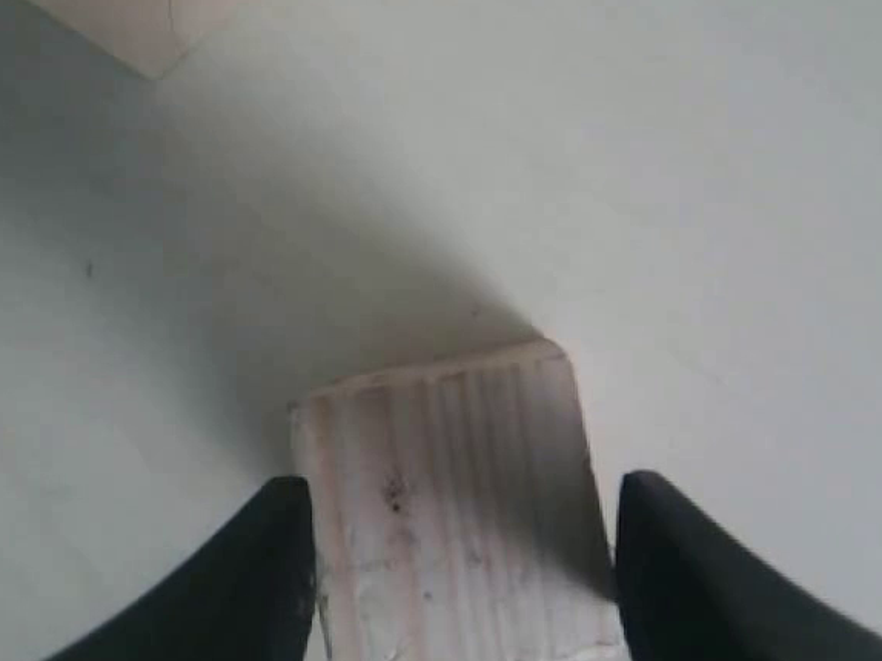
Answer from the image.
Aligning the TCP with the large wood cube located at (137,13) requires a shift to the left.
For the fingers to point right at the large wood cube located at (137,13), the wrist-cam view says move up.
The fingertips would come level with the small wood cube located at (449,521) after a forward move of 0.7 centimeters.
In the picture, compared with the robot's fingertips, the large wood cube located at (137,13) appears higher.
